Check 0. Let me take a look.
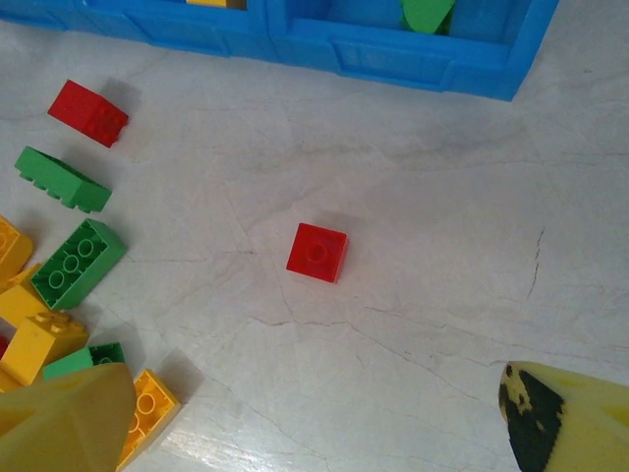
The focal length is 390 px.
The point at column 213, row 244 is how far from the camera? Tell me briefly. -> 284 mm or so.
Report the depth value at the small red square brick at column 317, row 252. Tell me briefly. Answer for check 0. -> Roughly 245 mm.
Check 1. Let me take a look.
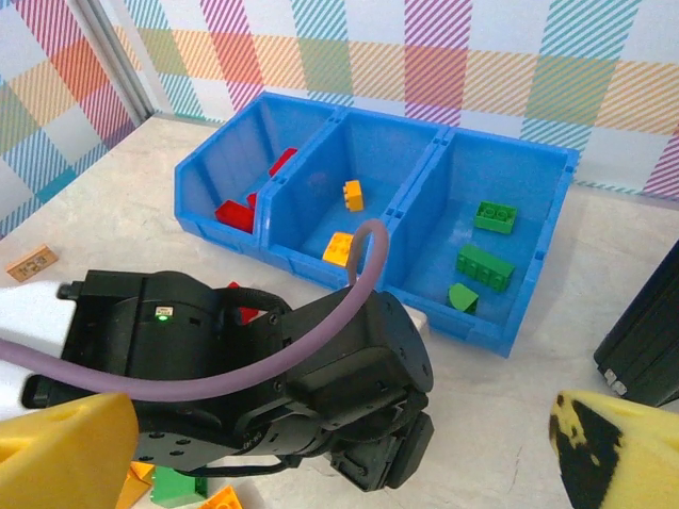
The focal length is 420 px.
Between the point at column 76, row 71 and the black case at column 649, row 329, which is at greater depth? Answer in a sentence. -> The farther one is the point at column 76, row 71.
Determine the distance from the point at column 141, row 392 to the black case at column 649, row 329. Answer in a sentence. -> The distance is about 362 mm.
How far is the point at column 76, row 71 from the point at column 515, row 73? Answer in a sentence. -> They're about 779 mm apart.
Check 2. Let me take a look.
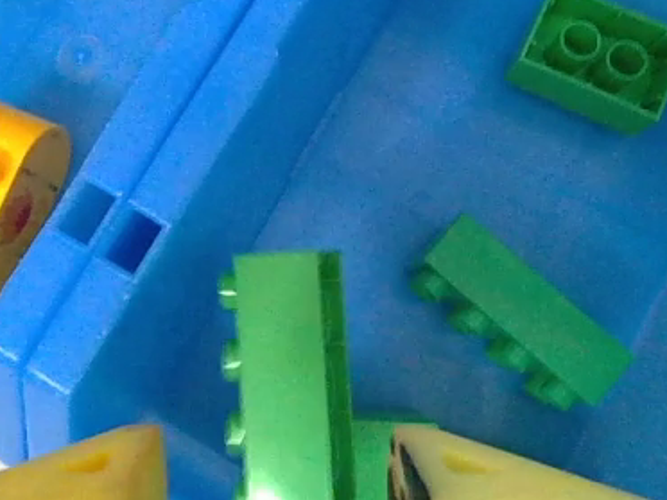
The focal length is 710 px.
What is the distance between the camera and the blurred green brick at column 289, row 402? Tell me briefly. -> 110 mm or so.
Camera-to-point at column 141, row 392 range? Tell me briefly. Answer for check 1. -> Approximately 145 mm.
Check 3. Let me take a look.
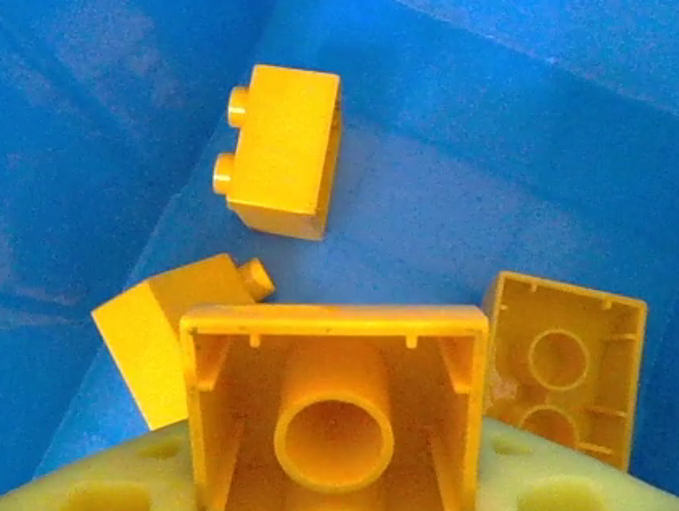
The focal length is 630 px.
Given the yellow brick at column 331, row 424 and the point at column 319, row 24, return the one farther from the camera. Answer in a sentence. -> I'd go with the point at column 319, row 24.
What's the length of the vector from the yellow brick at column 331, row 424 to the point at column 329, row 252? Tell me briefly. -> Somewhere around 91 mm.
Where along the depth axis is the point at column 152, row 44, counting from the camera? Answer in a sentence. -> I'd estimate 122 mm.
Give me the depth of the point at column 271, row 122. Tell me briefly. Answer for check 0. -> Depth: 291 mm.
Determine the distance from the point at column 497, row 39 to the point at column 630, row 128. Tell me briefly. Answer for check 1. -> About 206 mm.
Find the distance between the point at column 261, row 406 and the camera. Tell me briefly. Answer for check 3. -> Close to 75 mm.
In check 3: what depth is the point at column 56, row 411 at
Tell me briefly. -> 149 mm.
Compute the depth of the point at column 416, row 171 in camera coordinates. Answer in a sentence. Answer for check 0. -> The point at column 416, row 171 sits about 263 mm away.
